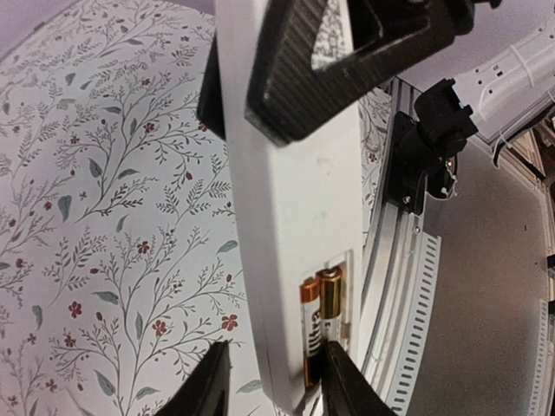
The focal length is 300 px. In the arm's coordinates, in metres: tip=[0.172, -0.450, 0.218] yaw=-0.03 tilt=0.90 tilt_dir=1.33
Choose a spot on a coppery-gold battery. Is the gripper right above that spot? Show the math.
Coppery-gold battery: pixel (310, 286)
Where the gripper would land: (276, 356)
Gap right in the image ≈ 0.002 m
Gap up in the image ≈ 0.020 m
Image right, in the arm's axes = (cos(yaw), sin(yaw)) = (cos(-0.03), sin(-0.03)) = (1.000, -0.030)
Image up, in the arm's axes = (-sin(yaw), cos(yaw)) = (0.030, 1.000)
Move = gap right × image right + gap up × image up = 0.002 × (1.000, -0.030) + 0.020 × (0.030, 1.000) = (0.003, 0.020) m
New position = tip + move = (0.172, -0.450) + (0.003, 0.020) = (0.175, -0.430) m
Distance to move = √(0.003² + 0.020²) = 0.02022 m
Lined up (within 0.02 m)? 0.02022 ≥ 0.02, so no
